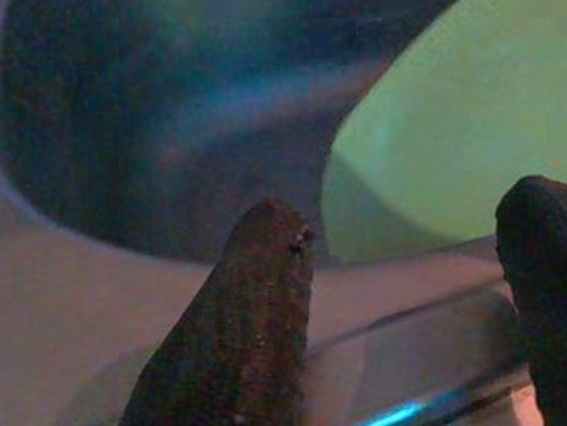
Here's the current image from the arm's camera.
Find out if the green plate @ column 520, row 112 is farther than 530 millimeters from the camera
No.

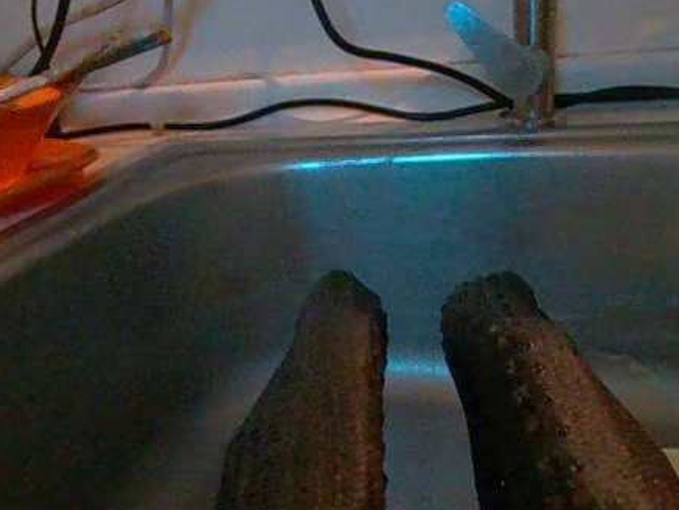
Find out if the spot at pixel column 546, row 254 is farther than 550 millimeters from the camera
No.

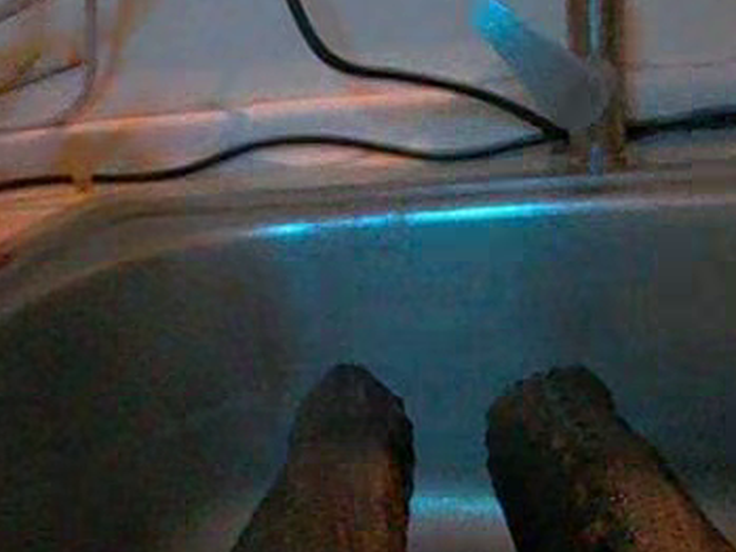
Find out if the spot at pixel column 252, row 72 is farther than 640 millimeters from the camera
No.

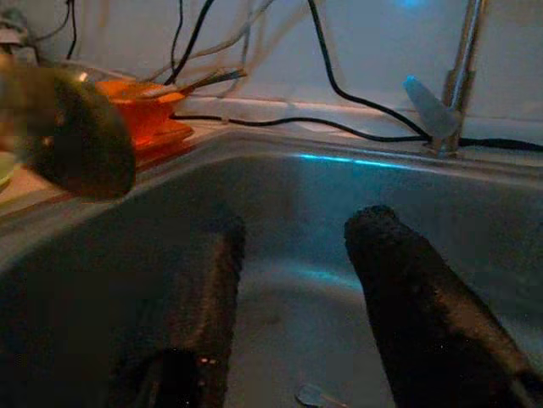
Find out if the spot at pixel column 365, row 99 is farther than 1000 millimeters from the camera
No.

